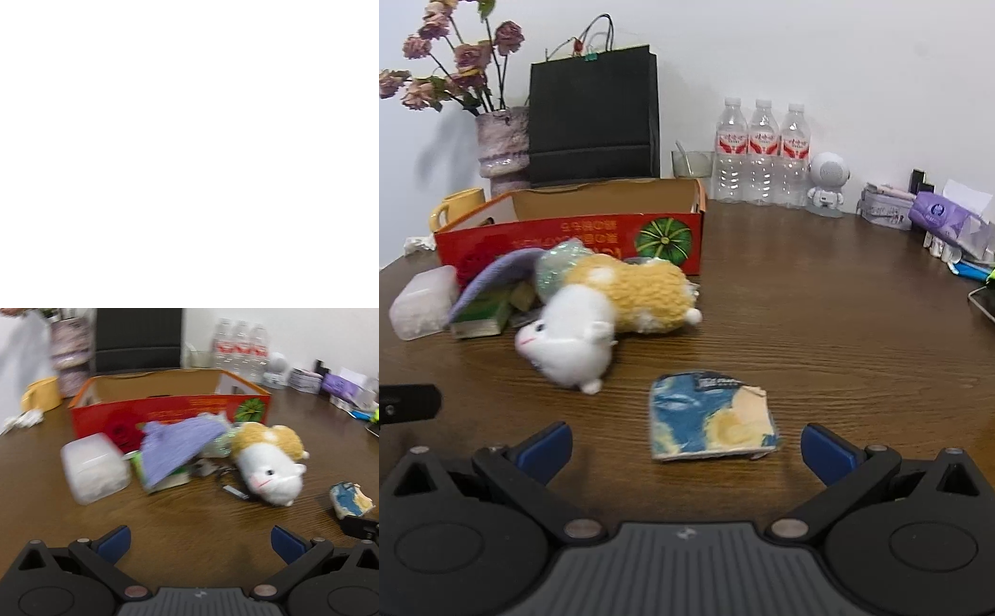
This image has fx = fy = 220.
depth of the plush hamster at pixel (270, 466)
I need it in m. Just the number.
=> 0.217
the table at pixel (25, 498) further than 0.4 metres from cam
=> no
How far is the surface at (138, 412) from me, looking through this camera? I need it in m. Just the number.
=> 0.312
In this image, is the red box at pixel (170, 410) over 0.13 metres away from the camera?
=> yes
